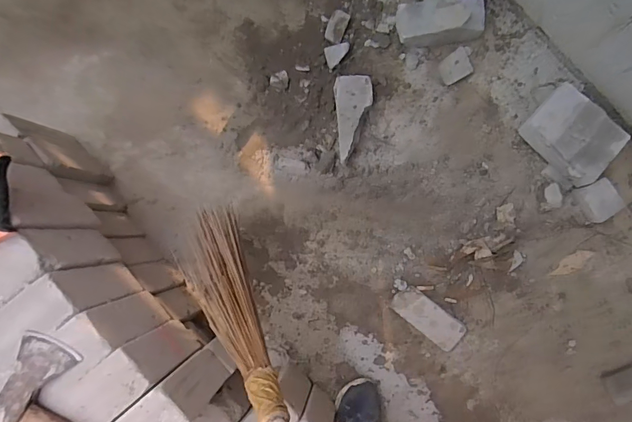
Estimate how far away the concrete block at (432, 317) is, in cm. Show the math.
Endpoints: (397, 293), (458, 342)
Physical span ≈ 18.7 cm
Span in pixels = √((458 − 397)² + (342 − 293)²) = 78 px
Focal length ≈ 410 px
Depth = focal length × physical span / span in pixels = 410 × 18.7 / 78 = 98.3 cm
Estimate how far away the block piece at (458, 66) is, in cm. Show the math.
Endpoints: (438, 71), (469, 54)
Physical span ≈ 8.7 cm
Span in pixels = √((469 − 438)² + (71 − 54)²) = 35 px
Depth = focal length × physical span / span in pixels = 410 × 8.7 / 35 = 101.9 cm
